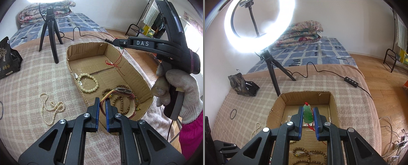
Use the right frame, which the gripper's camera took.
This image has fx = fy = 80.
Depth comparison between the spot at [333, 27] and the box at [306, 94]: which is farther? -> The more distant is the spot at [333, 27].
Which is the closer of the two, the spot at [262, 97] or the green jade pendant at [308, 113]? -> I'd say the green jade pendant at [308, 113].
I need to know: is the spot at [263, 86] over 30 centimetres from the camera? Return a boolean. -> True
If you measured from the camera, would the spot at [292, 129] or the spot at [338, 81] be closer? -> The spot at [292, 129] is nearer the lens.
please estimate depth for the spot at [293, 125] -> I'd estimate 7.8 centimetres.
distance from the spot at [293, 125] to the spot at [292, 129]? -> Somewhere around 0.5 centimetres.
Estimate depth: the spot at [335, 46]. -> Depth: 73.9 centimetres.
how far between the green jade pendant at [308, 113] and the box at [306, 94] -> Around 11.4 centimetres.
